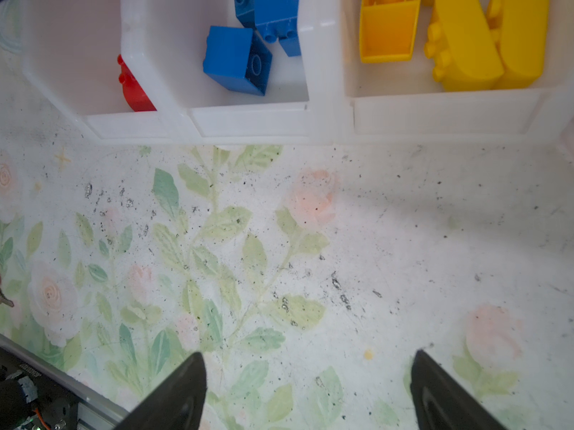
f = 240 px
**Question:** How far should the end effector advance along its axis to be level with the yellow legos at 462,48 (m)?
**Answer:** 0.100 meters

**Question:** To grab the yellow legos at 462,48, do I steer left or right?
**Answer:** Right

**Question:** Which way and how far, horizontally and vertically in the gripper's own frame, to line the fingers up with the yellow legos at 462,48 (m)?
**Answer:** Right: 0.085 meters / up: 0.110 meters

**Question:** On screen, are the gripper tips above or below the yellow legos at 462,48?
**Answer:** Below

